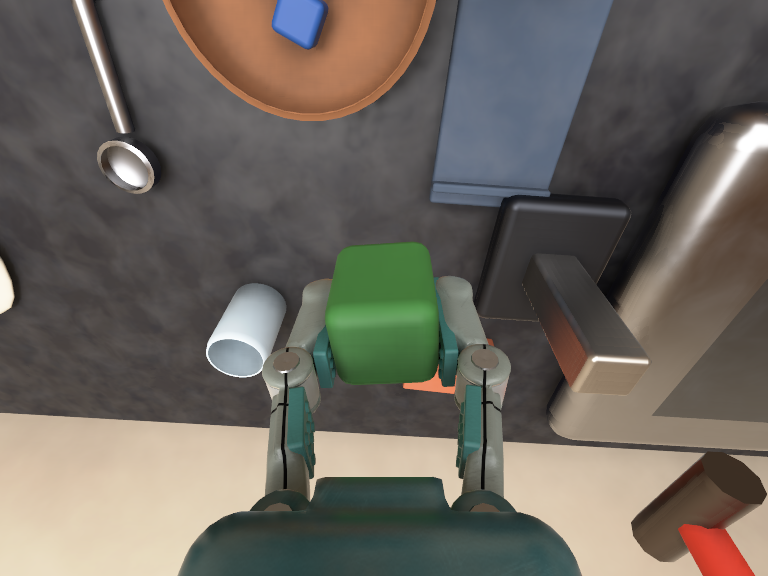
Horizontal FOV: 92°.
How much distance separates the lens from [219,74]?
290 mm

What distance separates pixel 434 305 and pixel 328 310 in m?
0.026

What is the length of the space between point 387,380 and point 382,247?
0.126ft

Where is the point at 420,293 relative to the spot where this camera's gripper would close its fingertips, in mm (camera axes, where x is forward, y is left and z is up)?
(-28, -8, 8)

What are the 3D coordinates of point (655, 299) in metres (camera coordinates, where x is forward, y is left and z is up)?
(0.398, -0.292, -0.012)

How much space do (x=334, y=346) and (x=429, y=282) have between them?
0.098 feet

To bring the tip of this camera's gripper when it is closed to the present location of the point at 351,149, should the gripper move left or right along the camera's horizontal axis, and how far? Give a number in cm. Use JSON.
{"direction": "left", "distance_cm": 3.4}

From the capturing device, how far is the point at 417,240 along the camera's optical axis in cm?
43.1

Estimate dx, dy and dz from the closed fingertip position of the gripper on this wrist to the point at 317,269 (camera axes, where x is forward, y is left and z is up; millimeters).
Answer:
(338, 83, 32)

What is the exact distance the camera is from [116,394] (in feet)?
2.030

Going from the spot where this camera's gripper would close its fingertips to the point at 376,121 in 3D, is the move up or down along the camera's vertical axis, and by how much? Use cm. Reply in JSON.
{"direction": "up", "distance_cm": 16.8}

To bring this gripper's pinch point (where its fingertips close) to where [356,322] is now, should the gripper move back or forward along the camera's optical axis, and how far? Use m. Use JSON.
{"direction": "back", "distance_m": 0.030}

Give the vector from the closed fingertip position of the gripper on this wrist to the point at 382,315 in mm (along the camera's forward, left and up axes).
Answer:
(-31, 1, 3)

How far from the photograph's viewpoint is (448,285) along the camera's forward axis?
11.7cm

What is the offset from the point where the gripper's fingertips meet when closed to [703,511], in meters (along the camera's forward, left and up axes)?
(0.076, -0.167, -0.109)

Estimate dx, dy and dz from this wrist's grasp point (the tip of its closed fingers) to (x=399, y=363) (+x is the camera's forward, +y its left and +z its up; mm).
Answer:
(-23, -3, -11)

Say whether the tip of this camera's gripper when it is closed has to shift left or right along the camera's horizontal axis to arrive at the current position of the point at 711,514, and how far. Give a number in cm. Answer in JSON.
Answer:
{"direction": "right", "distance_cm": 17.0}

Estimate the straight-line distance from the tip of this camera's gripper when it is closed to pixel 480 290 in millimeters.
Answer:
343

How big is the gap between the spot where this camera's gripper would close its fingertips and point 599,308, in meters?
0.280

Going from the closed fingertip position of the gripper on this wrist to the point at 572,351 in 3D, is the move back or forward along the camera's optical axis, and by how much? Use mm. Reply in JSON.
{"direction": "forward", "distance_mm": 186}
